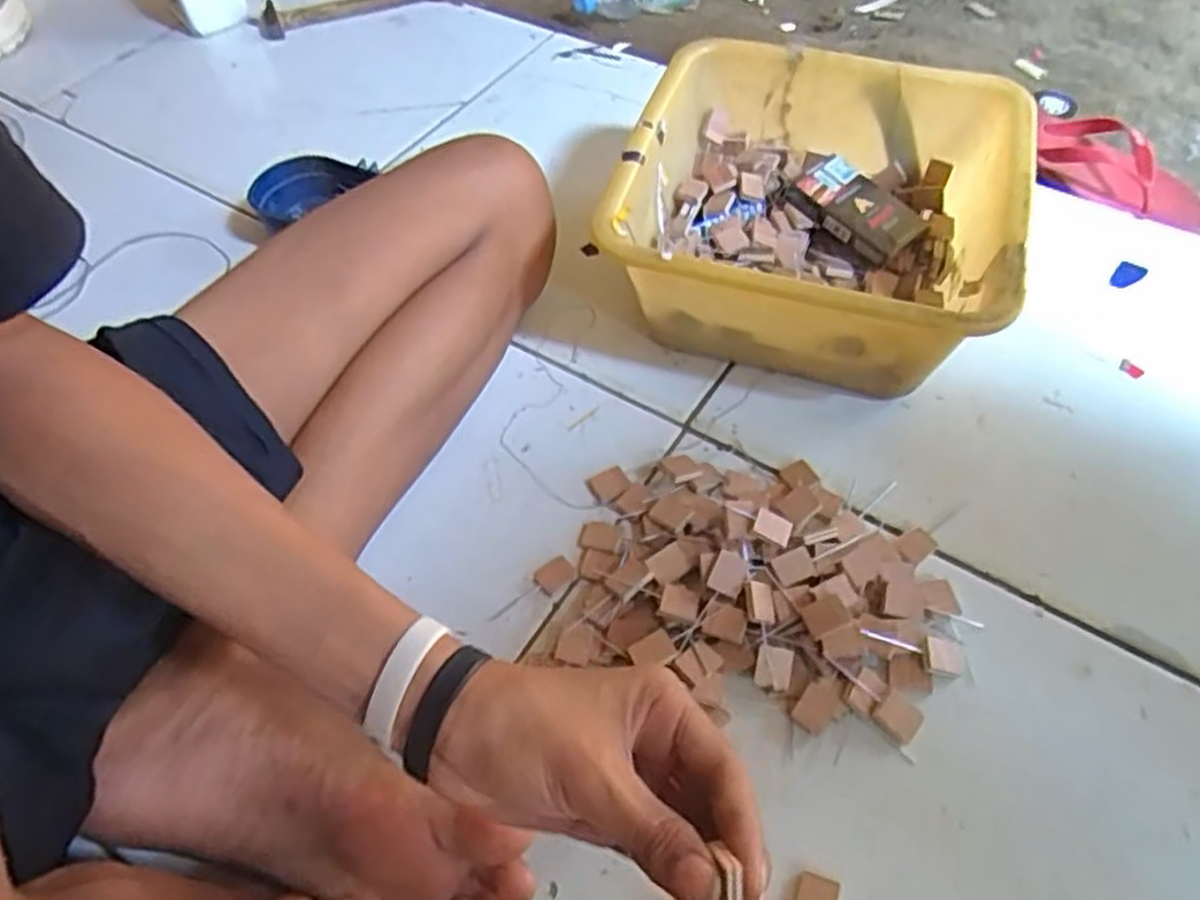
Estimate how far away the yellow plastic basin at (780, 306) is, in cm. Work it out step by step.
Endpoints: (593, 216), (1031, 216)
True size ≈ 33.3 cm
Size in pixels = 1031 − 593 = 438 px
Focal length ≈ 820 px
Distance = focal length × true size / size in pixels = 820 × 33.3 / 438 = 62.3 cm
